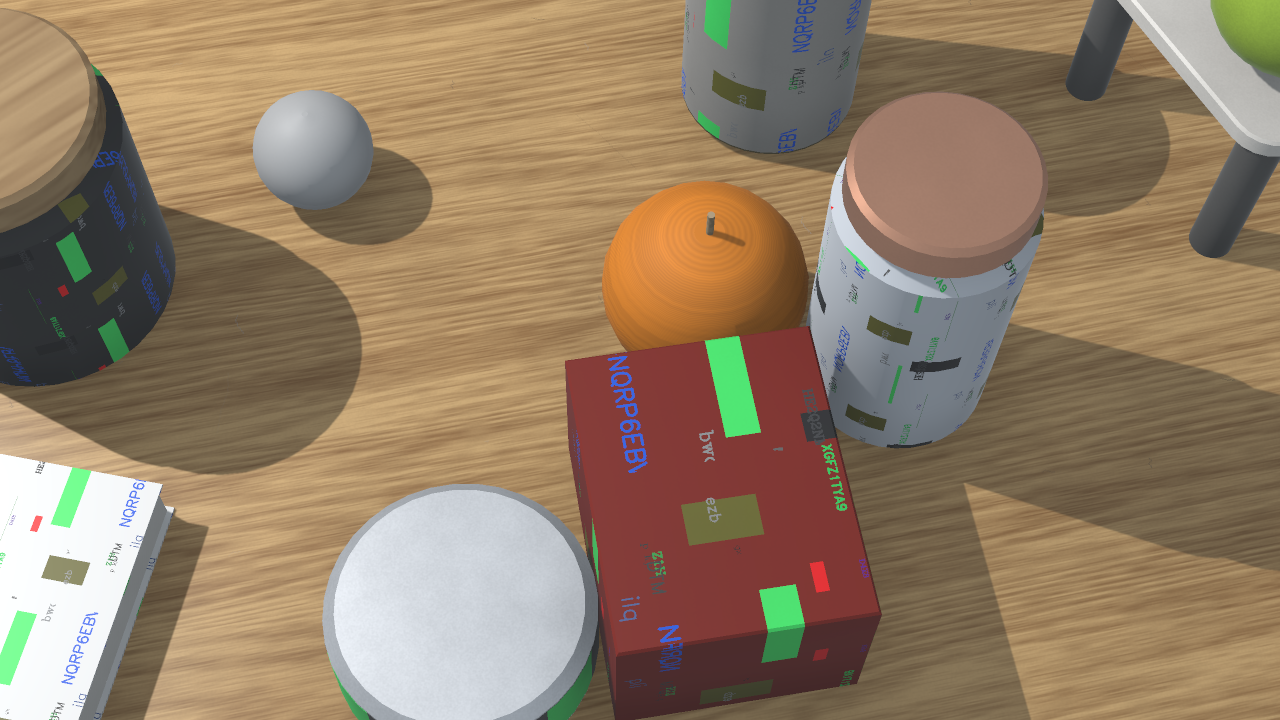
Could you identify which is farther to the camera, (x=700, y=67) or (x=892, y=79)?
(x=892, y=79)

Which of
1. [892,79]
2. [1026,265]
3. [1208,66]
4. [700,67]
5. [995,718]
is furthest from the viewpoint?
[892,79]

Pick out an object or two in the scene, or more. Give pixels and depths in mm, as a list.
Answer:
- jar [923, 264]: 520 mm
- can [462, 610]: 554 mm

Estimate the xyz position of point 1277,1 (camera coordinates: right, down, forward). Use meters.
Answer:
(0.202, -0.113, 0.573)

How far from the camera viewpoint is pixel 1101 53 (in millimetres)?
671

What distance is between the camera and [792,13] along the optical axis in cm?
60.7

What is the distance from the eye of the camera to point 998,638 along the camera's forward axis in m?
0.590

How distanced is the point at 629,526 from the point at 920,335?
10.5cm

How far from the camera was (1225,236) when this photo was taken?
0.650m

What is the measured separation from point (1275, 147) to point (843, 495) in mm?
195

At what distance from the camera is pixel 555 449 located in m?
0.620

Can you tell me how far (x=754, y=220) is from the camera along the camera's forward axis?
0.594 meters

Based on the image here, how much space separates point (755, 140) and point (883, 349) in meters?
0.137

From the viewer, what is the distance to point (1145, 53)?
0.708 meters

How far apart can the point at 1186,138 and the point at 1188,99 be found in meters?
0.019

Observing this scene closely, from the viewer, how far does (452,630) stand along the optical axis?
0.551 meters

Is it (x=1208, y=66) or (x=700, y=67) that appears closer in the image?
(x=1208, y=66)

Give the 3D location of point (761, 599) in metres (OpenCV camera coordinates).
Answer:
(0.035, 0.070, 0.528)
